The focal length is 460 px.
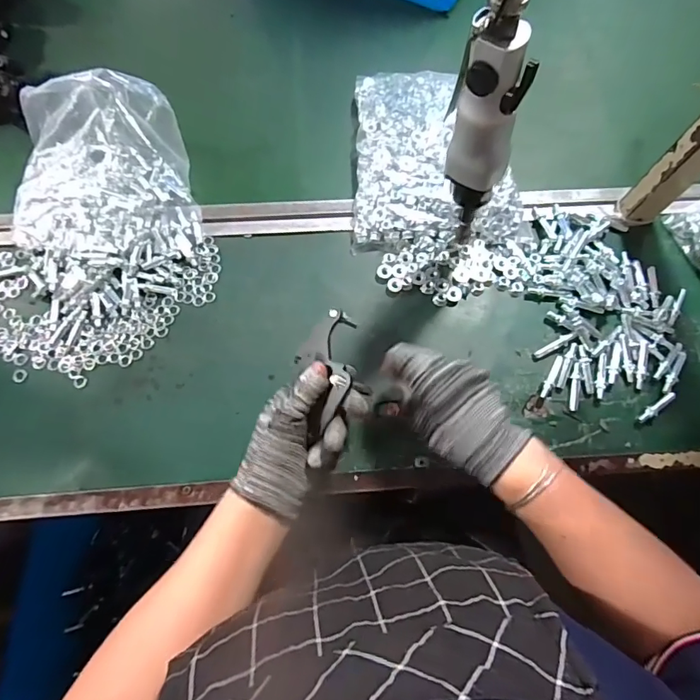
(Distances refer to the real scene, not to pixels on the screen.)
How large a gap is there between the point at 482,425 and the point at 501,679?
177mm

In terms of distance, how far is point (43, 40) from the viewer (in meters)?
0.609

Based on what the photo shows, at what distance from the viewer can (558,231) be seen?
515mm

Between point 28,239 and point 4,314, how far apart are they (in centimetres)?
8.4

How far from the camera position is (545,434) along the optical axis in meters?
0.468

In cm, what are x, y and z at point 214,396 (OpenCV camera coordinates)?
(-14.0, 4.7, 49.3)

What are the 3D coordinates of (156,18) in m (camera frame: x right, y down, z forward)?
(-0.270, -0.465, 0.630)

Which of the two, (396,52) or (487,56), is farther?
(396,52)

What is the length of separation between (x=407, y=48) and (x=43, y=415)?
2.078 feet

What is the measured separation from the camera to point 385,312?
50.5 cm

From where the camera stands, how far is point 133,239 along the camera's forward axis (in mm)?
513

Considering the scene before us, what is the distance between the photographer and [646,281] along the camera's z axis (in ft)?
1.626

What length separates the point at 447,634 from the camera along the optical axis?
10.25 inches

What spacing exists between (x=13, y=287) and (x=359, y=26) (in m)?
0.556

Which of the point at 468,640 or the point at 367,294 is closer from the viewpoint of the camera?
the point at 468,640

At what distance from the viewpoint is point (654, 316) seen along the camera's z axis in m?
0.482

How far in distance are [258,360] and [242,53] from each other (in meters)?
0.433

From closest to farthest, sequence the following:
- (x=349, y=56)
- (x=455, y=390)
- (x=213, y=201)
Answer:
(x=455, y=390) < (x=213, y=201) < (x=349, y=56)

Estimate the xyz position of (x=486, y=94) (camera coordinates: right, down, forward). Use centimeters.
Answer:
(9.6, -17.9, 30.5)

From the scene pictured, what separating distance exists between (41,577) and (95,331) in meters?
0.621

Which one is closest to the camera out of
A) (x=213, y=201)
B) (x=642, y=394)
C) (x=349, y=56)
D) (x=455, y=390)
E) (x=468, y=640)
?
(x=468, y=640)

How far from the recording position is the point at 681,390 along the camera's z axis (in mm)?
472

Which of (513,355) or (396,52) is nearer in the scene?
(513,355)
